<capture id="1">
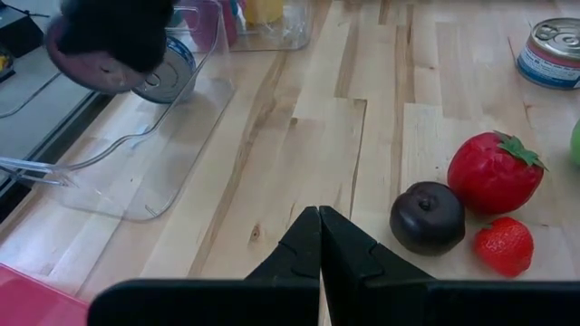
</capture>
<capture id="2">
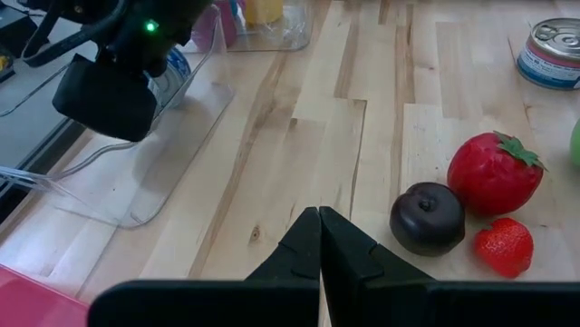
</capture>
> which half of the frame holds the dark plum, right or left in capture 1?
Right.
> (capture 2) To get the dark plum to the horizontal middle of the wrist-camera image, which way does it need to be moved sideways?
Left.
